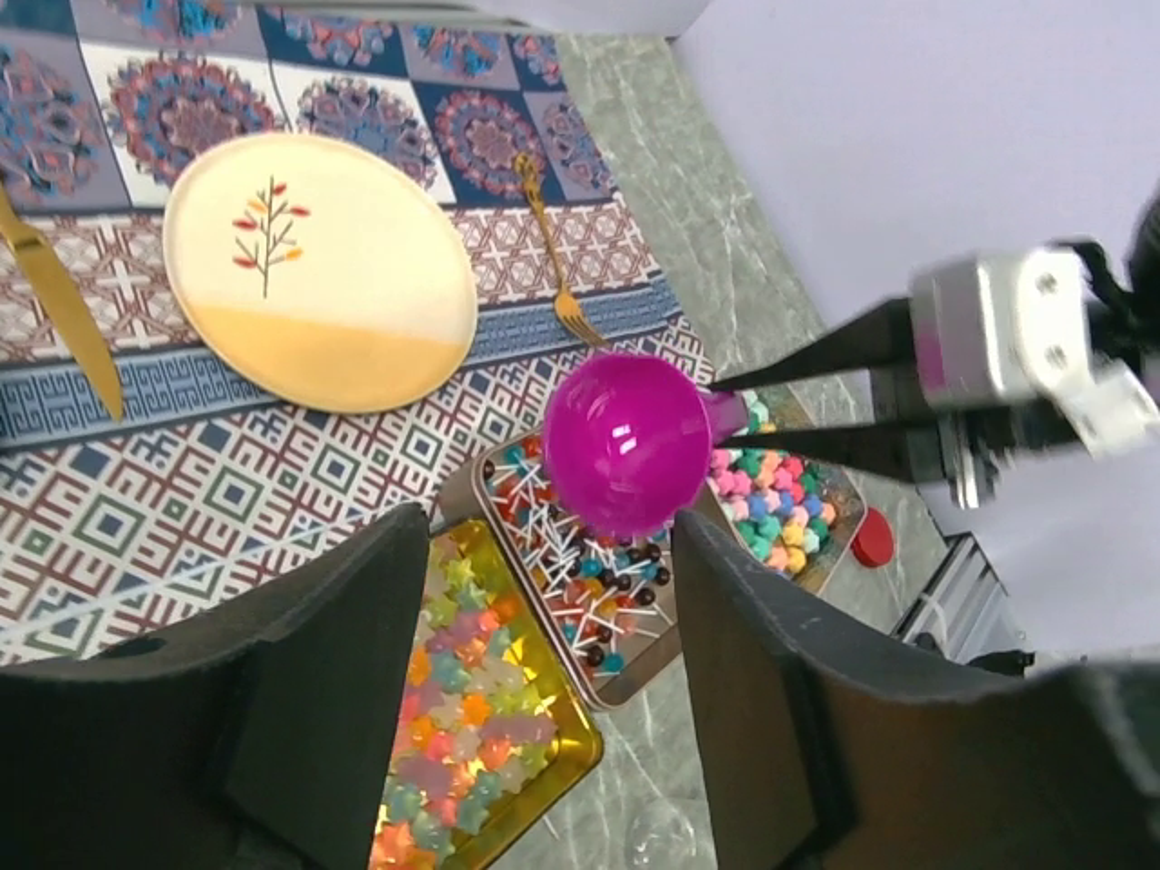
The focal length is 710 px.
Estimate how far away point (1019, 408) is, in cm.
20.0
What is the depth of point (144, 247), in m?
0.418
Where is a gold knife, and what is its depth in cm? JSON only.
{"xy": [58, 294], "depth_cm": 38.3}
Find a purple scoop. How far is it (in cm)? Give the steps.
Pixel: (629, 426)
Opposite edges: (578, 515), (676, 368)
Span in the image = sqrt((676 - 578)^2 + (515 - 368)^2) = 177 px
Real span: about 6.8 cm
Depth = focal length * real span / span in the image = 710 * 6.8 / 177 = 27.3 cm
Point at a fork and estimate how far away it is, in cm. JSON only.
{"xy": [566, 303], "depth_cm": 60.0}
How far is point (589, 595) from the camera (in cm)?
51.2
